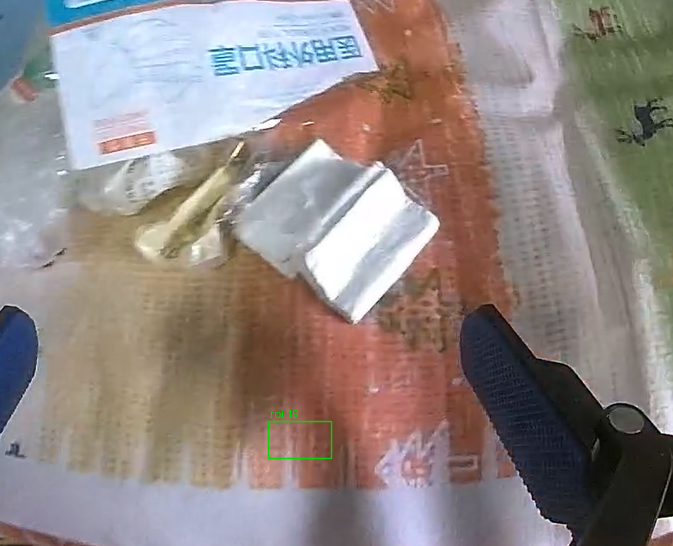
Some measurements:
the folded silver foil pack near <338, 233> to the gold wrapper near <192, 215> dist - 2.6 inches
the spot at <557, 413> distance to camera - 3.2 inches
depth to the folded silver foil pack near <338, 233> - 8.8 inches
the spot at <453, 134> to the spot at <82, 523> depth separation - 2.1 inches
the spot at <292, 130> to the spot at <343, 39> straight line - 2.6 inches
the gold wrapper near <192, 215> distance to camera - 9.0 inches
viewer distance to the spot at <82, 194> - 9.6 inches
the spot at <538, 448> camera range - 3.4 inches
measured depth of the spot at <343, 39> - 11.0 inches
